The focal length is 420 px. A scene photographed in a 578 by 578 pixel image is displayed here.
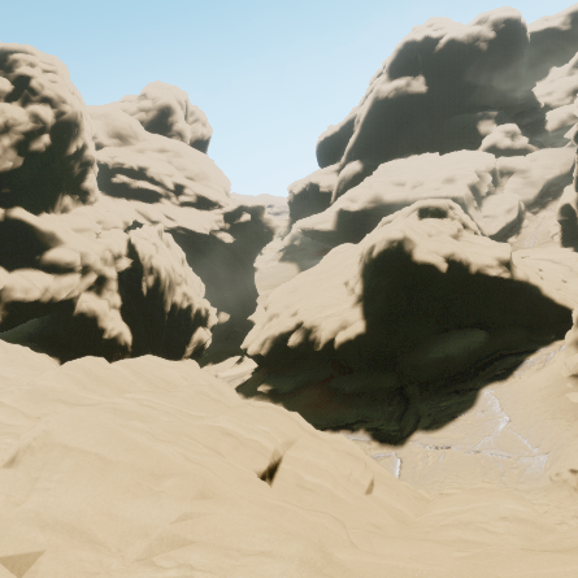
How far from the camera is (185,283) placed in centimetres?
4615

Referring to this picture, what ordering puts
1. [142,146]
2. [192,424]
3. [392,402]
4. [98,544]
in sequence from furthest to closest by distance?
[142,146] → [392,402] → [192,424] → [98,544]

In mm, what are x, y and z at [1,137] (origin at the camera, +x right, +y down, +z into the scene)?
(-23729, -12888, 36802)

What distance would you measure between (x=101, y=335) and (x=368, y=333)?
2171cm

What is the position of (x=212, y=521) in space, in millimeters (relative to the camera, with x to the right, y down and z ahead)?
(-948, 2988, 5716)

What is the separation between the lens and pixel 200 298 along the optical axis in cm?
5044

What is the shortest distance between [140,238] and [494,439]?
34.9 meters

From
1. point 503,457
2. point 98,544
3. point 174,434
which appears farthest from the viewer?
point 503,457

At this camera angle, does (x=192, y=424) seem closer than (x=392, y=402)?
Yes

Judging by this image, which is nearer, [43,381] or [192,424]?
[192,424]

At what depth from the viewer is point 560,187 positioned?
65379 mm

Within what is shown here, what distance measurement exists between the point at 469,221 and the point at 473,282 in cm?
743

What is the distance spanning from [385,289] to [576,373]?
13466 millimetres

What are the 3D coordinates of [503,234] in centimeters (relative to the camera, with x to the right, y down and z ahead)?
(3240, -830, 5905)

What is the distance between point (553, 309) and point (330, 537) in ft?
105

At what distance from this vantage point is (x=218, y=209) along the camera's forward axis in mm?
64969

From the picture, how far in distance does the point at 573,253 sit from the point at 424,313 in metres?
28.3

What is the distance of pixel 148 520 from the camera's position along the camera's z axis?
570cm

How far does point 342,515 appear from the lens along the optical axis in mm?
11360

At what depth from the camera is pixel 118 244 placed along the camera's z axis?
39.7m

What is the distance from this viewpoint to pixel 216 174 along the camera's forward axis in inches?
2936

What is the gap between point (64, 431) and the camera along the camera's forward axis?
7.21 metres

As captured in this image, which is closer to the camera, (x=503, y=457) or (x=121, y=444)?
(x=121, y=444)
